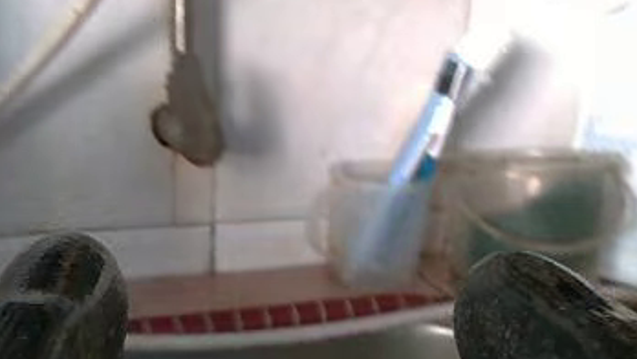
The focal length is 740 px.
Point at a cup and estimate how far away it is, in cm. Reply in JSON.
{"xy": [367, 222], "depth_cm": 48.6}
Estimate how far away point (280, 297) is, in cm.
49.3
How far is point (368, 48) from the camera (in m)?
0.512
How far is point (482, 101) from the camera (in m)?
0.551
